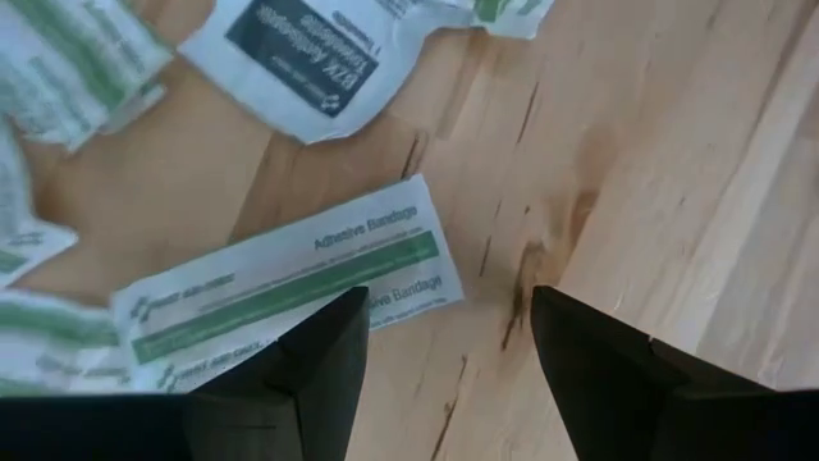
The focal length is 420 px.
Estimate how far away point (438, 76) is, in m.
0.111
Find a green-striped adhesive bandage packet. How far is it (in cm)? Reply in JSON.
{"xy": [200, 315], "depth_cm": 10.7}
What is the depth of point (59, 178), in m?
0.106
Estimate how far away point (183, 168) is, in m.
0.108
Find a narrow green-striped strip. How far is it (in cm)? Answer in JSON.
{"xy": [413, 250], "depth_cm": 11.2}
